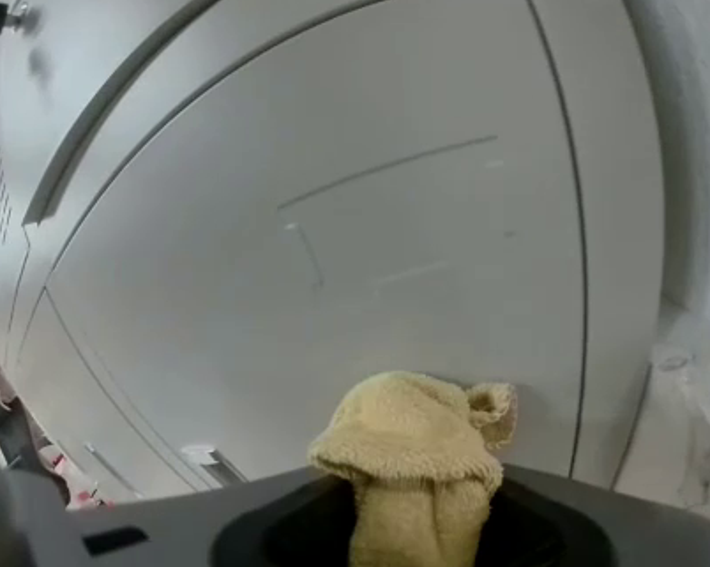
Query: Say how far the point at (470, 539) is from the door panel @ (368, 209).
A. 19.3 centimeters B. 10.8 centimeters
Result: B. 10.8 centimeters
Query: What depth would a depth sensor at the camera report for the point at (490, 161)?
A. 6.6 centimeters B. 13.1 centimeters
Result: A. 6.6 centimeters
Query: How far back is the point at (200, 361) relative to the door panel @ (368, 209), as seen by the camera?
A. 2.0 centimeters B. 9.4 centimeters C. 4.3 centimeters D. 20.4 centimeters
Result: C. 4.3 centimeters
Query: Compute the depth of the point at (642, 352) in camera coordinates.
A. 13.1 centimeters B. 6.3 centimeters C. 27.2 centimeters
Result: B. 6.3 centimeters
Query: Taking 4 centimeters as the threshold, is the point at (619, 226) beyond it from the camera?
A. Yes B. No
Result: A. Yes
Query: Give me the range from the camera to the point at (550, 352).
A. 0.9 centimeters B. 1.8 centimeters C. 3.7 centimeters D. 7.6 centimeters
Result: D. 7.6 centimeters
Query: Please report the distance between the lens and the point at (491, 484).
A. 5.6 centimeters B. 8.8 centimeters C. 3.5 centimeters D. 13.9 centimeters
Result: A. 5.6 centimeters
